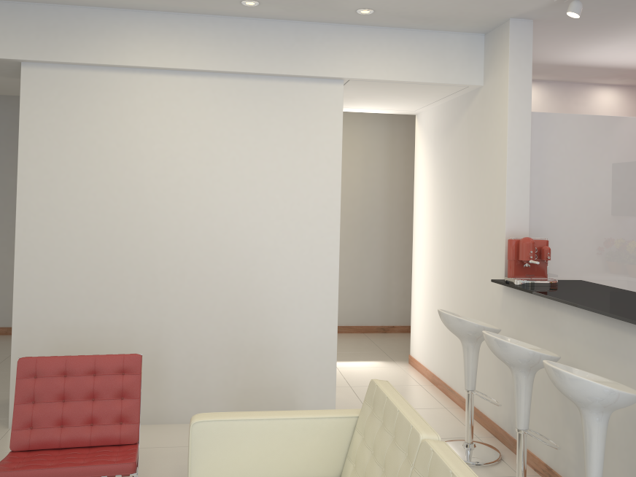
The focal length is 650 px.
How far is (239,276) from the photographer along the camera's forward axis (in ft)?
16.9

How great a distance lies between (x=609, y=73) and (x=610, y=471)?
4532 mm

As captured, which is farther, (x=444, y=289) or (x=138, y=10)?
(x=444, y=289)

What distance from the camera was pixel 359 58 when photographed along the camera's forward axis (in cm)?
512

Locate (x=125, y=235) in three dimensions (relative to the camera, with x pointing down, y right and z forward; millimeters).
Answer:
(-22, -1492, 5005)

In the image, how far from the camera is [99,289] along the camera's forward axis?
500 centimetres

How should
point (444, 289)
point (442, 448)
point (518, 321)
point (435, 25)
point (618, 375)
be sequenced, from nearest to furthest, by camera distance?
point (442, 448), point (618, 375), point (518, 321), point (435, 25), point (444, 289)

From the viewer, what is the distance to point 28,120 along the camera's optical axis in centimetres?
484

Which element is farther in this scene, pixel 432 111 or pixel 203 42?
pixel 432 111

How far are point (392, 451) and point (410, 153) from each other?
262 inches

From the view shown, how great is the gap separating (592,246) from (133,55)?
3.91 m

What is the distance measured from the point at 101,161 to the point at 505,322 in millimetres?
3307

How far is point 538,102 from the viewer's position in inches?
282

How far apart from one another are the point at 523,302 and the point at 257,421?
235 centimetres

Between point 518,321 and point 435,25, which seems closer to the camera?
point 518,321

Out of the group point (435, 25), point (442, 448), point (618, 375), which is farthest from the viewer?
point (435, 25)

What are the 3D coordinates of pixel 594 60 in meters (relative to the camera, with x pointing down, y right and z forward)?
(-1.71, 2.66, 6.10)

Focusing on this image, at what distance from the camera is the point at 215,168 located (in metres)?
5.08

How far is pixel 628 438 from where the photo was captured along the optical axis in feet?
11.4

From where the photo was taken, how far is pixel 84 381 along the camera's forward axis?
3832mm

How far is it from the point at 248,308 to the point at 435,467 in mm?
3146

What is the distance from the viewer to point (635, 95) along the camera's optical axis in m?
7.33

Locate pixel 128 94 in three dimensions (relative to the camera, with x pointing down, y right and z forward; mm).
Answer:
(-1117, -1475, 4942)
